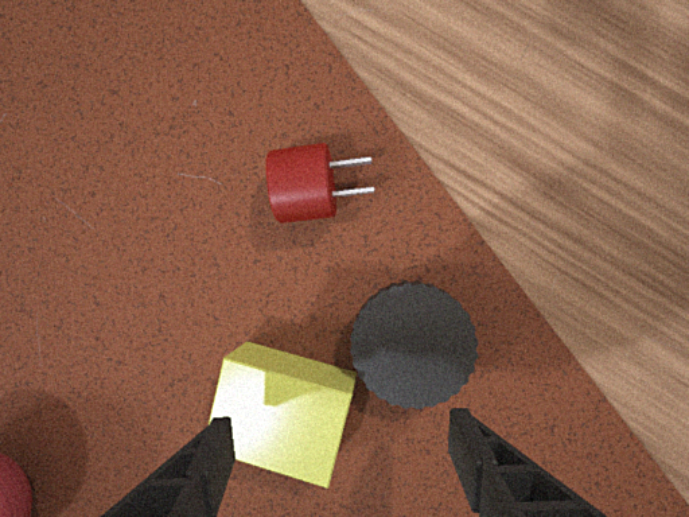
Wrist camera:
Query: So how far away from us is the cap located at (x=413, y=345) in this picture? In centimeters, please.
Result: 16.3 cm
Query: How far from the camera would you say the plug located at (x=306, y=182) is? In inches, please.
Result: 6.1 in
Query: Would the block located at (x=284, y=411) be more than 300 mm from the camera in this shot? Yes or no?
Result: No
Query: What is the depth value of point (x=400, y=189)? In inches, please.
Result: 7.0 in
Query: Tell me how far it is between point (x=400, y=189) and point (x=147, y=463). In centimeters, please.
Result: 18.7 cm
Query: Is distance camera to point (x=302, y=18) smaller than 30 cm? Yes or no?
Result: Yes
